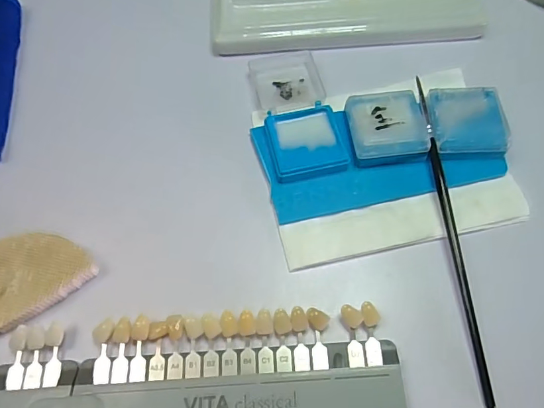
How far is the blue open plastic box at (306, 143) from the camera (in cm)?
24.6
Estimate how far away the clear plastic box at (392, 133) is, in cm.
24.4
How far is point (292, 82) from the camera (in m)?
0.267
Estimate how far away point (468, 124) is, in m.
0.240
